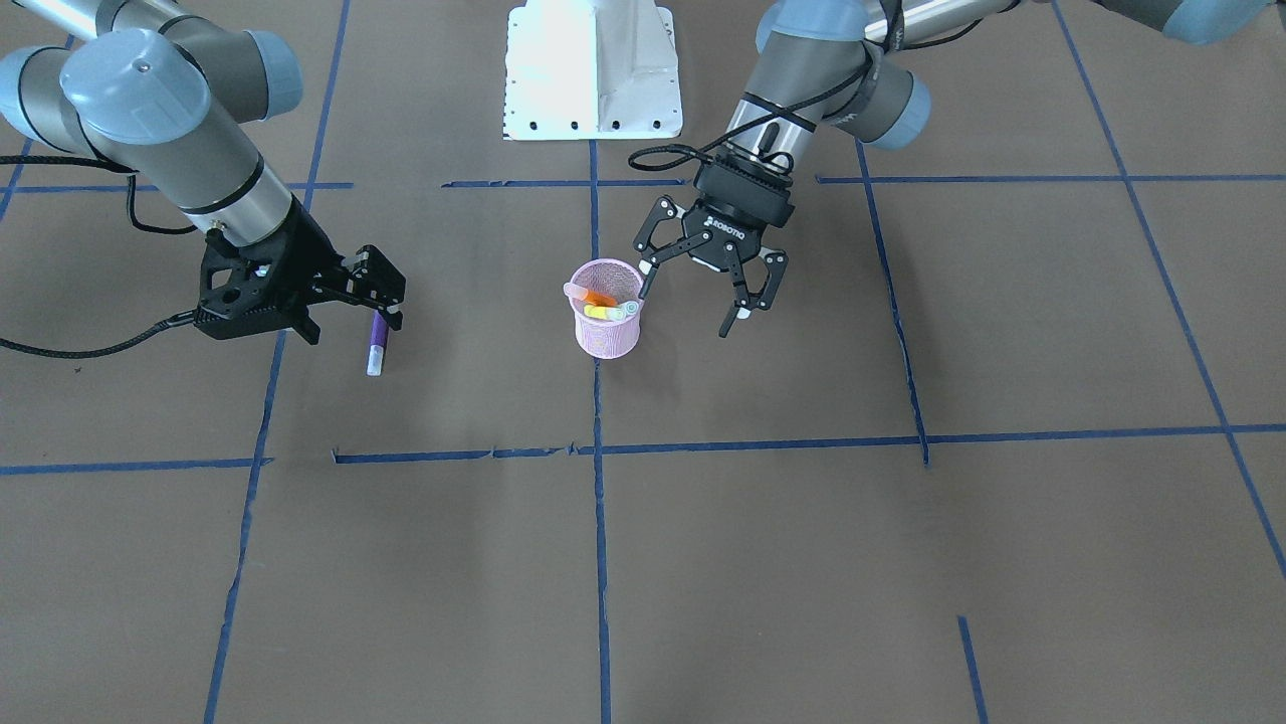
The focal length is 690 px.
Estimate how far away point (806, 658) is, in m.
0.75
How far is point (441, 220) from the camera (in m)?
0.96
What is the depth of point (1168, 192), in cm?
103.8
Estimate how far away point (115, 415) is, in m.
0.83
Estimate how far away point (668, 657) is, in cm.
74.7
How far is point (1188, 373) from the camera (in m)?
0.92
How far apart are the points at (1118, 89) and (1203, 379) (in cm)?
51.0
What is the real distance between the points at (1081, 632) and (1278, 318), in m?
0.57
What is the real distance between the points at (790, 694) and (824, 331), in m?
0.44
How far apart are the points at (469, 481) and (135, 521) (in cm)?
37.1
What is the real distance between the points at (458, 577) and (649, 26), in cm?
79.2
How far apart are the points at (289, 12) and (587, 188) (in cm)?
58.6
